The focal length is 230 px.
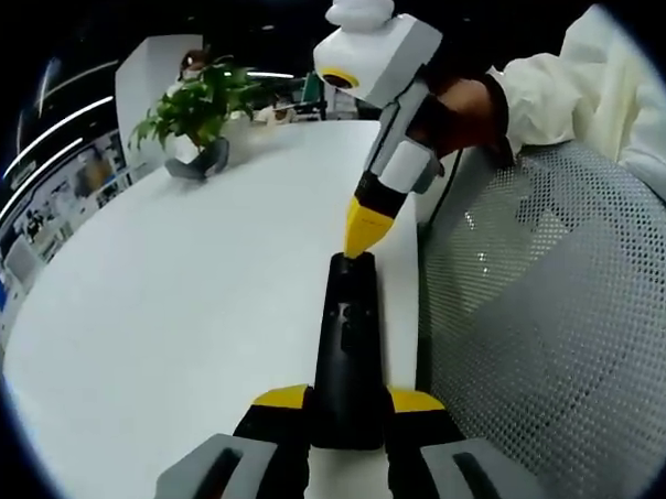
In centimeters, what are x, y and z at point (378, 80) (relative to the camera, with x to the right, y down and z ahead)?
(2.7, -11.0, 12.0)

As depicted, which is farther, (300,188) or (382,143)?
(300,188)

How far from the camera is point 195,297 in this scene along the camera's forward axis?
0.18 metres

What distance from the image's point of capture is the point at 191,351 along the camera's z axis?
0.457ft

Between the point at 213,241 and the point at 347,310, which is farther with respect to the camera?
the point at 213,241

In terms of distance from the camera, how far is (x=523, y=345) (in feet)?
0.29

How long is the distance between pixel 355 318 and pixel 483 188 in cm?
16.6

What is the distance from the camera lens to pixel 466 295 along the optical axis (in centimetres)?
15.0

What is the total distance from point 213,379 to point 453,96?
0.788 feet

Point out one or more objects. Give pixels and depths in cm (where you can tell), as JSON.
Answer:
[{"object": "potted plant", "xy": [201, 102], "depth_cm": 42.2}, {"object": "white table", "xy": [151, 317]}, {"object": "white sleeve", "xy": [569, 86]}]

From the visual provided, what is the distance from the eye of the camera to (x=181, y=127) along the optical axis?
448mm

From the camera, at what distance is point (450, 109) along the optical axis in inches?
4.40

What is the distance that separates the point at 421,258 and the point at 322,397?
171 mm

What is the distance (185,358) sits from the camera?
0.13m

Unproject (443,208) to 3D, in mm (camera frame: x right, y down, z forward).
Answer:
(118, -46, 230)

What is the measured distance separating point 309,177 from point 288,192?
64 mm

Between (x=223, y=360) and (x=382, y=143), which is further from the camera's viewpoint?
(x=382, y=143)

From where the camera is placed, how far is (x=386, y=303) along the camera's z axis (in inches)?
6.52
